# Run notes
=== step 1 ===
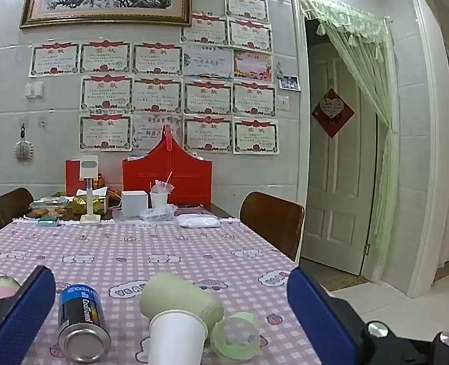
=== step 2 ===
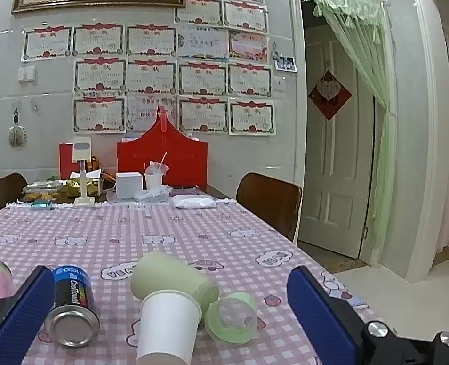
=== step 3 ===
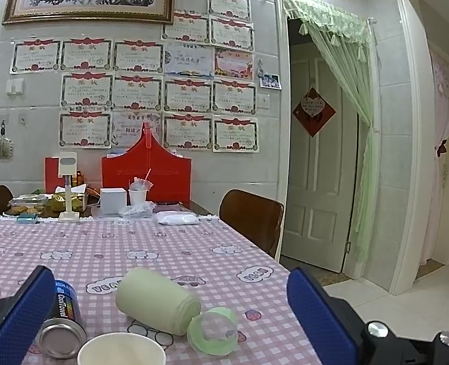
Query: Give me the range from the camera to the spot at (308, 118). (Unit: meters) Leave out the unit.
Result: 2.48
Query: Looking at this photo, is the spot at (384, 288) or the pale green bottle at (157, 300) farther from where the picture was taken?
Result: spot at (384, 288)
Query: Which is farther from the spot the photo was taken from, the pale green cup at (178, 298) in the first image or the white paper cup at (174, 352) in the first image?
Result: pale green cup
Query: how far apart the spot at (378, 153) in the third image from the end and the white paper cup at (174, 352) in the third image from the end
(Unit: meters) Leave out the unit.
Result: 2.27
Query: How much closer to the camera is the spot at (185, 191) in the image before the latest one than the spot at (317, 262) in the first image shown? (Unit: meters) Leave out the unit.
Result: 1.35
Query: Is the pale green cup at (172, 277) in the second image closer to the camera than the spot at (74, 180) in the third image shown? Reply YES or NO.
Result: YES
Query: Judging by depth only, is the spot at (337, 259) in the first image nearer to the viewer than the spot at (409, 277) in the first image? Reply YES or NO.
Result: NO
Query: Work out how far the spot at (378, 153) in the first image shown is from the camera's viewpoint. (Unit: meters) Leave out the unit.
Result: 2.09
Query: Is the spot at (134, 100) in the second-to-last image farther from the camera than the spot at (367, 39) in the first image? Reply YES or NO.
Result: NO
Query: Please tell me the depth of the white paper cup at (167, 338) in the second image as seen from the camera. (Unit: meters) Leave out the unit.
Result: 0.25
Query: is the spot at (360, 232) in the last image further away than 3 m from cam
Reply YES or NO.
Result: NO
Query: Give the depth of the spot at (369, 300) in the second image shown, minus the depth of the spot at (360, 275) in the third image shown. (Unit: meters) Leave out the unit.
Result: -0.54
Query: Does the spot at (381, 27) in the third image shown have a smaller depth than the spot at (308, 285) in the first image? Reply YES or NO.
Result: NO
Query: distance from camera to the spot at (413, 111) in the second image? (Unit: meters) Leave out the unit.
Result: 1.80
